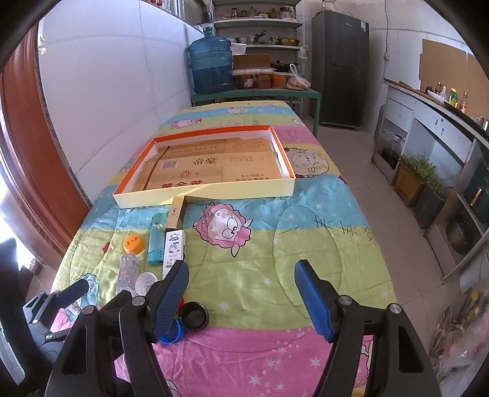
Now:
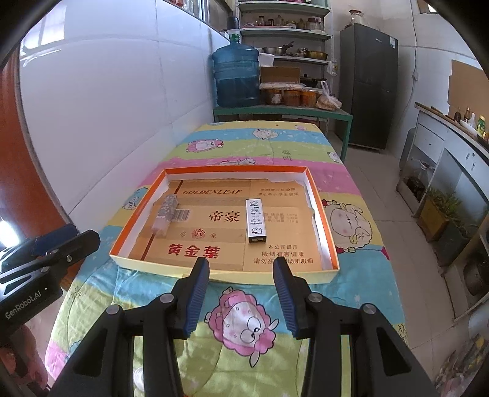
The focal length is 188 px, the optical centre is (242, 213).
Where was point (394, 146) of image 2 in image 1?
[368, 122]
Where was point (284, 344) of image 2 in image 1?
[259, 237]
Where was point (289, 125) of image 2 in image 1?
[260, 103]
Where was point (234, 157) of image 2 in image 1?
[211, 128]
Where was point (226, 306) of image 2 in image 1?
[209, 215]
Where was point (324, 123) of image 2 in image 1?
[298, 105]
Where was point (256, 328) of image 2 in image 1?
[234, 227]
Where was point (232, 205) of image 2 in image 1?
[211, 154]
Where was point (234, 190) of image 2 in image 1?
[212, 146]
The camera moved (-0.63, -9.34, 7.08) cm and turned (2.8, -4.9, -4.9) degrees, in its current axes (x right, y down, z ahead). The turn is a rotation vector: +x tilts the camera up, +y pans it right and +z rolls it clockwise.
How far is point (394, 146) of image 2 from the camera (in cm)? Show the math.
In image 1: (368, 122)
Lens distortion: too large to triangulate
Estimated depth ≈ 156.1 cm
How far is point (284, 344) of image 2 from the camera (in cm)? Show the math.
In image 1: (259, 237)
Lens distortion: too large to triangulate
Estimated depth ≈ 15.8 cm
